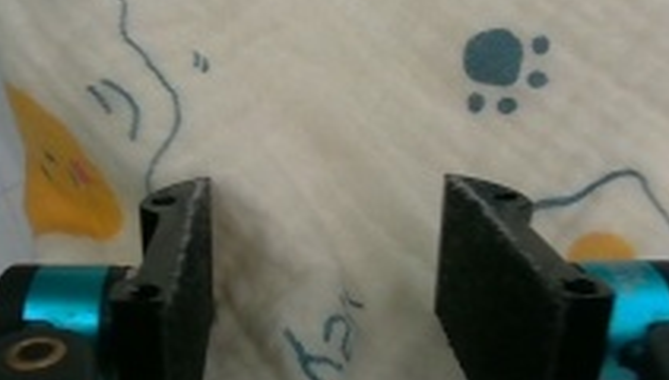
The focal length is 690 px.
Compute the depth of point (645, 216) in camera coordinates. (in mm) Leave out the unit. 110
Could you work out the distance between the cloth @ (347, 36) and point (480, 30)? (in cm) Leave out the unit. 2.5
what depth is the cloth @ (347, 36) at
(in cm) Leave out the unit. 13.7
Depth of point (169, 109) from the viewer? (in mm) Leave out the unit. 121
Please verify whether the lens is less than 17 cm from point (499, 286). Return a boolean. true
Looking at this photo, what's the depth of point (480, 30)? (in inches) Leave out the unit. 5.4
